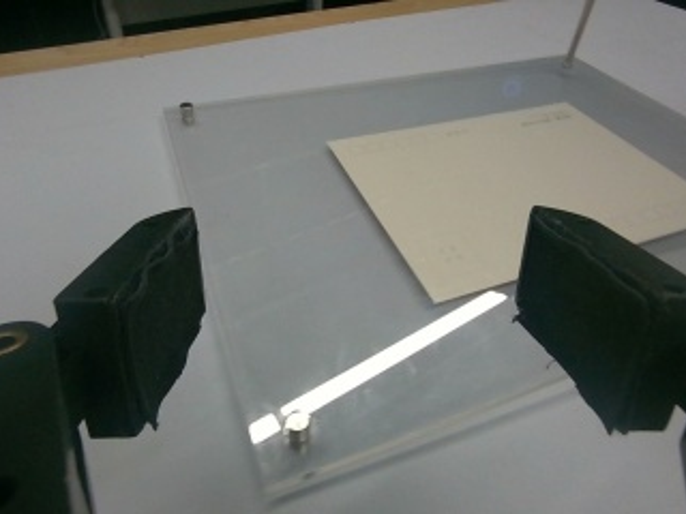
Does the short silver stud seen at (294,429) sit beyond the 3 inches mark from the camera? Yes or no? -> Yes
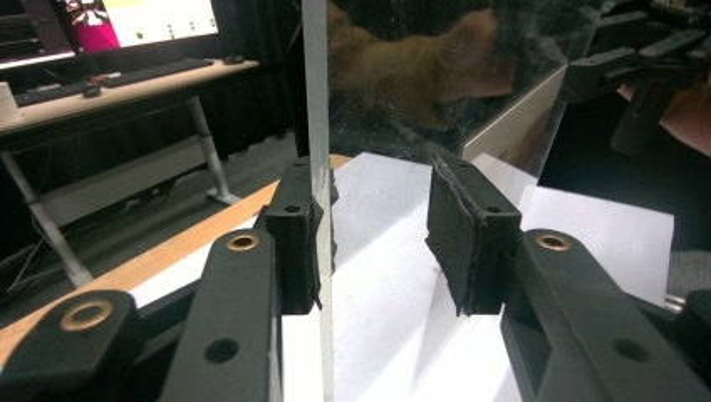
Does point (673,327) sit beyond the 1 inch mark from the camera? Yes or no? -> Yes
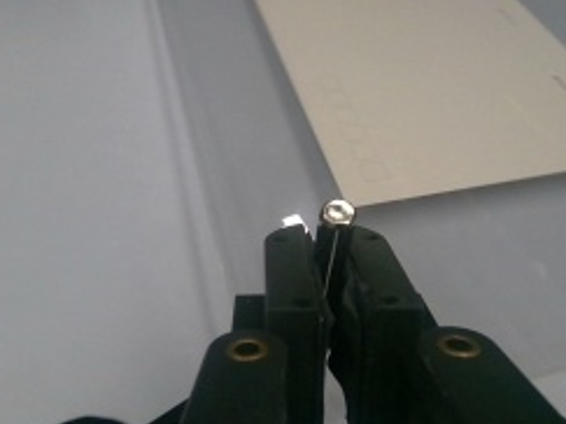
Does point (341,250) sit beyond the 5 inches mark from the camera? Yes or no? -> No
